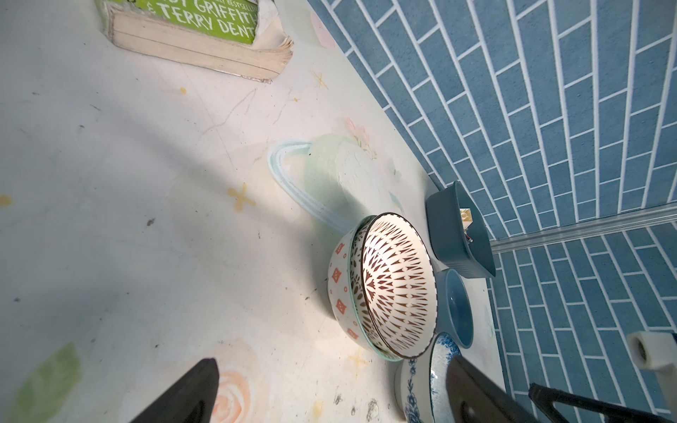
pixel (389, 402) camera range - 26.5 cm
pixel (65, 133) camera range - 12.3 cm
pixel (342, 169) camera range - 30.6 cm
pixel (273, 147) camera range - 22.6 cm
pixel (521, 19) camera range - 35.4 cm
pixel (165, 249) camera range - 14.3 cm
